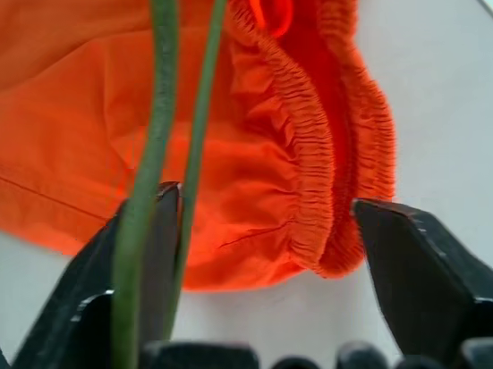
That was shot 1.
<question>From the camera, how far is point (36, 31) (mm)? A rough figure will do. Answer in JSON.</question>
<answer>{"estimate_mm": 206}</answer>
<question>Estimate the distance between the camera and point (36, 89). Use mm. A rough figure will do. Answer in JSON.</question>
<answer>{"estimate_mm": 196}</answer>
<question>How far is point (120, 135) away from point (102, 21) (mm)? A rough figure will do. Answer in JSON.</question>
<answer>{"estimate_mm": 77}</answer>
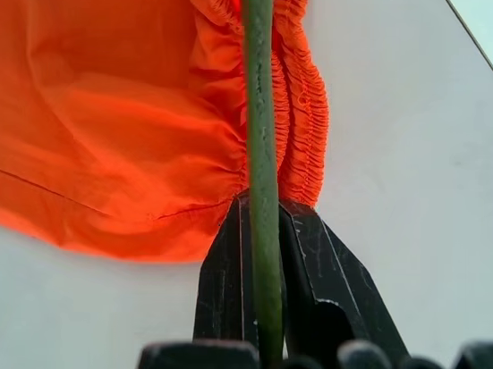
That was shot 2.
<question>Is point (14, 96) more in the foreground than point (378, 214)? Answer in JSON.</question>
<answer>{"estimate": true}</answer>
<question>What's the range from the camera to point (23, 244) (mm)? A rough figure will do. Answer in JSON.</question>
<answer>{"estimate_mm": 173}</answer>
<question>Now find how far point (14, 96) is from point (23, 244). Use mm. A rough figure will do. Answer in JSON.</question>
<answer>{"estimate_mm": 74}</answer>
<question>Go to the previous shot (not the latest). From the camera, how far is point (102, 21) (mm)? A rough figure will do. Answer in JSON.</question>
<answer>{"estimate_mm": 214}</answer>
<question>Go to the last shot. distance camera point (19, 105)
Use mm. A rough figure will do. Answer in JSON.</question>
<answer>{"estimate_mm": 174}</answer>
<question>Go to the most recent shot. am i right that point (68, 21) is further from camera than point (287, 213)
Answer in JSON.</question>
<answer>{"estimate": true}</answer>
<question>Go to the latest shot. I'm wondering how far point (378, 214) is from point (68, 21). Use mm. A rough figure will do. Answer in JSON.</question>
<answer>{"estimate_mm": 214}</answer>
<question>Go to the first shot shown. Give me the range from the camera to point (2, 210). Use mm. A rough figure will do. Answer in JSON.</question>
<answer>{"estimate_mm": 180}</answer>
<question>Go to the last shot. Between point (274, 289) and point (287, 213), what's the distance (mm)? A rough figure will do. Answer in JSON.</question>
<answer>{"estimate_mm": 18}</answer>
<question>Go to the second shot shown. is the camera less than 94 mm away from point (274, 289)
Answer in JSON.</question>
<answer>{"estimate": true}</answer>
